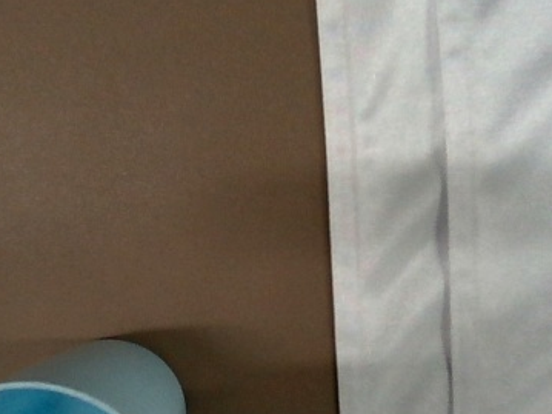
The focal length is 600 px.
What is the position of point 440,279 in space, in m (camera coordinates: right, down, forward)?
(0.062, 0.028, 0.225)

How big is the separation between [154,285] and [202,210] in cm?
3.4

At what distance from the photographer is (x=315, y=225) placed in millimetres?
226

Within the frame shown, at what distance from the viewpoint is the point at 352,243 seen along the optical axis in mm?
225

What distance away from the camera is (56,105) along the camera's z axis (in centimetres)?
22.3

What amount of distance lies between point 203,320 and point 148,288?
0.025 meters

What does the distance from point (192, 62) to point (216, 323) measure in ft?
0.322

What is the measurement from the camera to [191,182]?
225mm

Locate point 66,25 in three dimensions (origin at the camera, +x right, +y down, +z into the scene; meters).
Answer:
(-0.077, -0.066, 0.222)

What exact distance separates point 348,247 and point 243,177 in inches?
1.85

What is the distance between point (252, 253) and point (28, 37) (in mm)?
115

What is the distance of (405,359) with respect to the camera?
0.743 feet

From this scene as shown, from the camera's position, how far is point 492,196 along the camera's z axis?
0.224 m

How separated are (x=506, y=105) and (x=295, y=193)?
8.3 cm

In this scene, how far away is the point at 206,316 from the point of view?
22.7 cm

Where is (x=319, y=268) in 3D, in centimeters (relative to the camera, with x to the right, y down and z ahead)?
(1.6, 2.4, 22.6)

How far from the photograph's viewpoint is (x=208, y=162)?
224 millimetres

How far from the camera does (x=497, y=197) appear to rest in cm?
22.4
